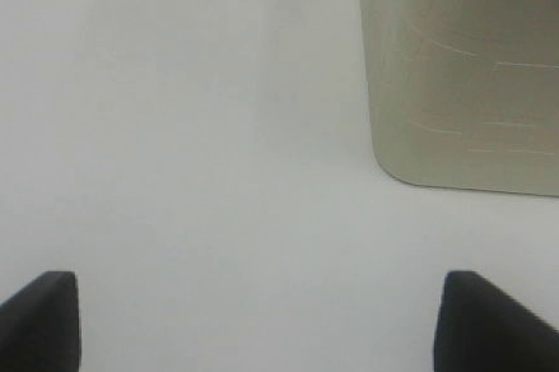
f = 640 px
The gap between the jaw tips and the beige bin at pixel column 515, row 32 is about 27 centimetres.
